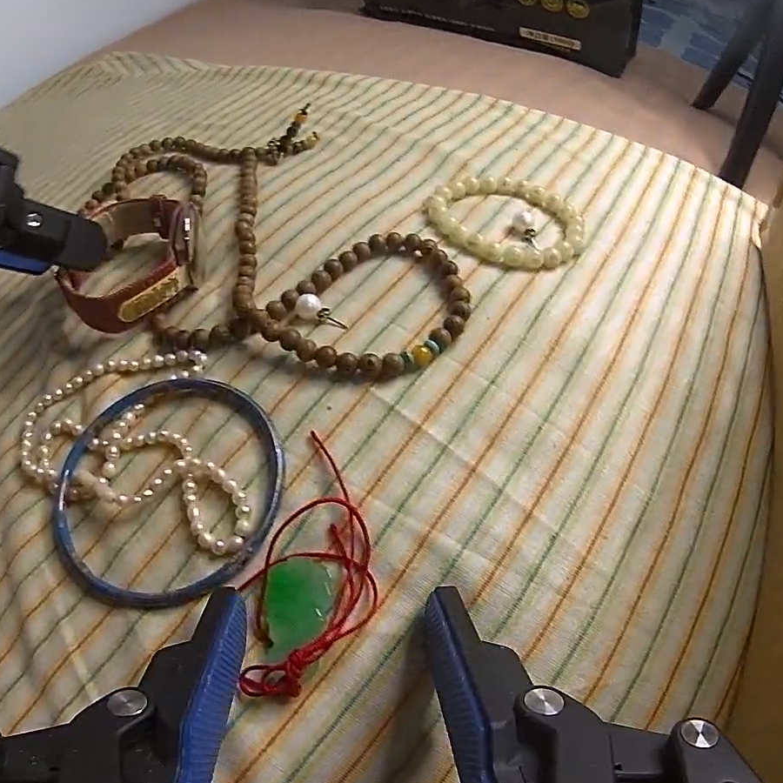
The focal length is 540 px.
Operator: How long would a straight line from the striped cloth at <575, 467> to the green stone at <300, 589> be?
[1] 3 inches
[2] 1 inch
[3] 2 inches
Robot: 1
